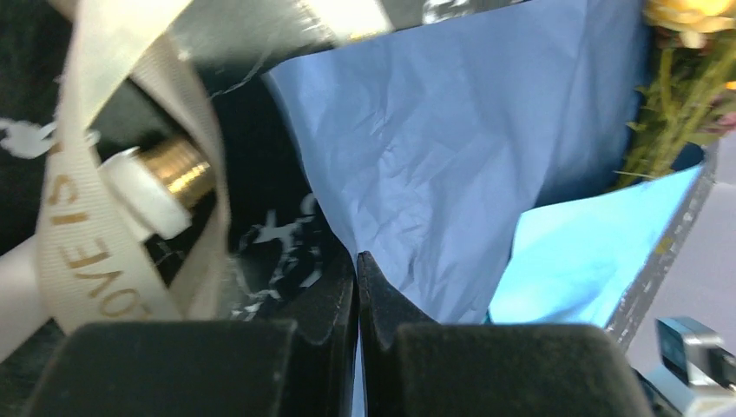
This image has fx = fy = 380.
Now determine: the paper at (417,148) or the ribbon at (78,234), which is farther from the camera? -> the paper
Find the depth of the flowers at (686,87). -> 12.9 inches
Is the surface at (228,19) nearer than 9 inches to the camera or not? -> yep
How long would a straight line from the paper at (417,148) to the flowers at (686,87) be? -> 12.0 inches
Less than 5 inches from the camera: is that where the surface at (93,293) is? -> yep
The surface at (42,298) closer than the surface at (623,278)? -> yep
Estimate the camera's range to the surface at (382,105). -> 6.7 inches
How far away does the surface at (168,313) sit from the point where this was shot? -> 4.3 inches
